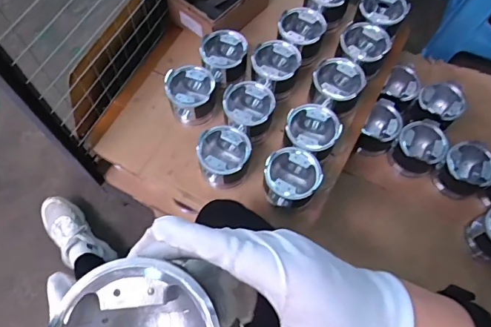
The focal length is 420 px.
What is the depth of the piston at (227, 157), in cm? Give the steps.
Edge pixels: (224, 125), (224, 188)
Physical size ≈ 12.3 cm
Size in pixels = 188 − 125 = 63 px
Depth = focal length × physical size / size in pixels = 420 × 12.3 / 63 = 82.0 cm
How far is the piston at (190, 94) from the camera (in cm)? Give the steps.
Edge pixels: (190, 64), (190, 125)
Physical size ≈ 12.7 cm
Size in pixels = 125 − 64 = 61 px
Depth = focal length × physical size / size in pixels = 420 × 12.7 / 61 = 87.4 cm
